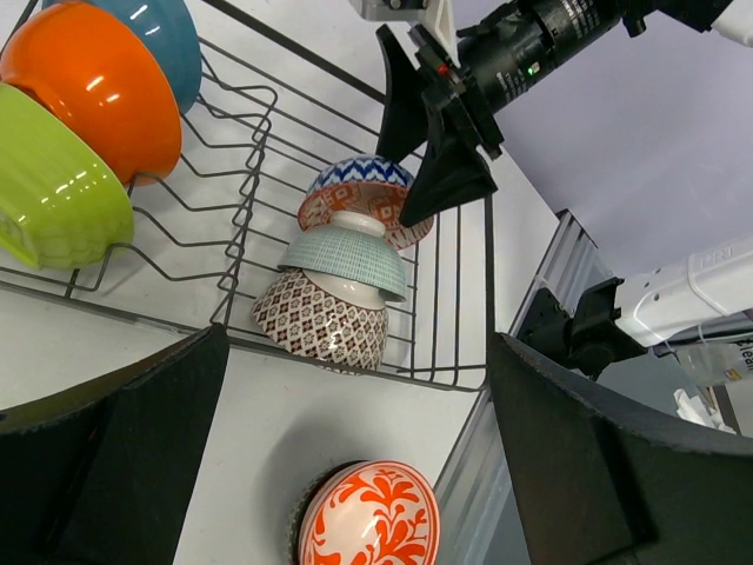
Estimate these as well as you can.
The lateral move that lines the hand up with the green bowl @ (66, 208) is 0.16 meters to the left.
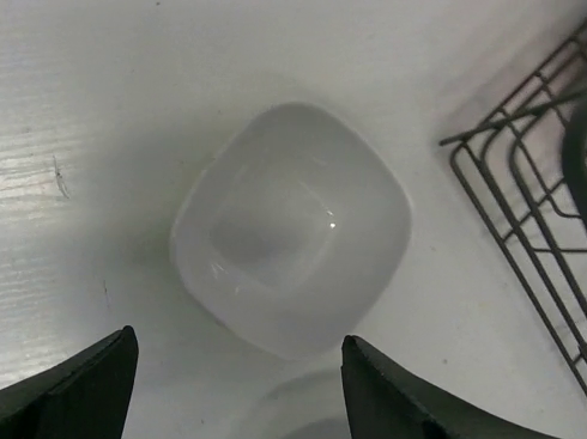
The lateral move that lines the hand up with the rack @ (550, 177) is 0.19 meters to the right.
